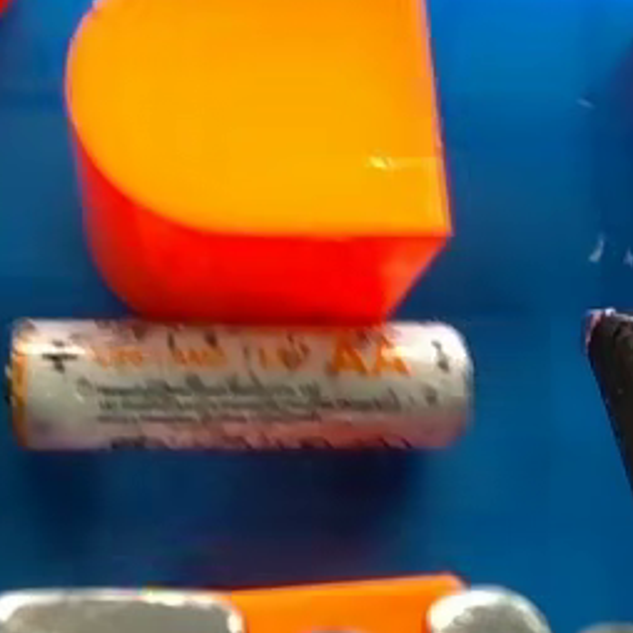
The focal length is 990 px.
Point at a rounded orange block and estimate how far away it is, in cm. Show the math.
Pixel: (260, 130)
Edges: (75, 144), (438, 131)
Apparent size = √((438 - 75)² + (144 - 131)²) = 363 px
Real size ≈ 3.6 cm
Depth = focal length × real size / apparent size = 990 × 3.6 / 363 = 9.8 cm
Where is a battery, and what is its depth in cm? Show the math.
Pixel: (240, 387)
Edges: (8, 383), (469, 383)
Apparent size = 469 - 8 = 461 px
Real size ≈ 5.0 cm
Depth = focal length × real size / apparent size = 990 × 5.0 / 461 = 10.7 cm
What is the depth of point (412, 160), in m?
0.096
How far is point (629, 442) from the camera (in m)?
0.099
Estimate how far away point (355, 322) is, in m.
0.111
